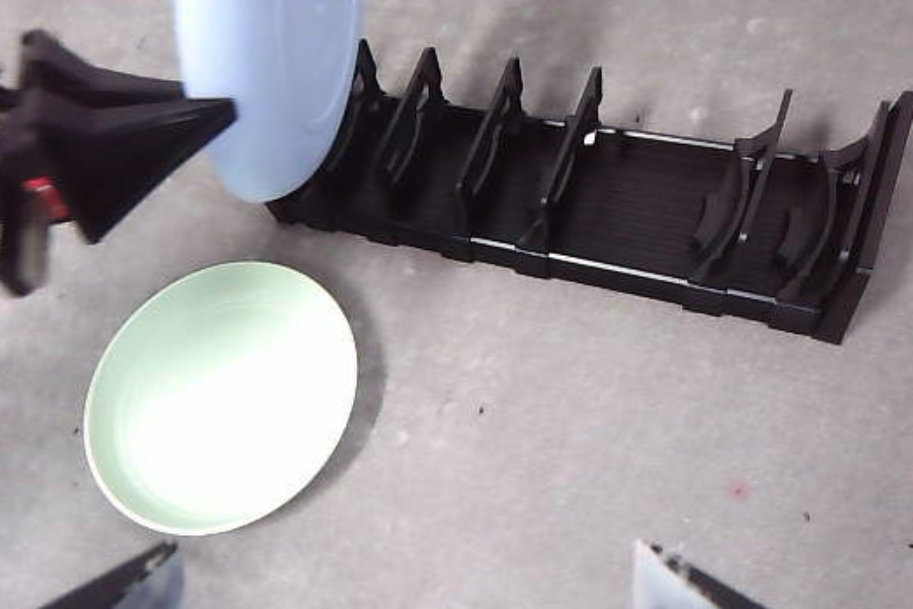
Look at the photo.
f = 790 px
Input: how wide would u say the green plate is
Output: 20 cm.
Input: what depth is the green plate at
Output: 56 cm.
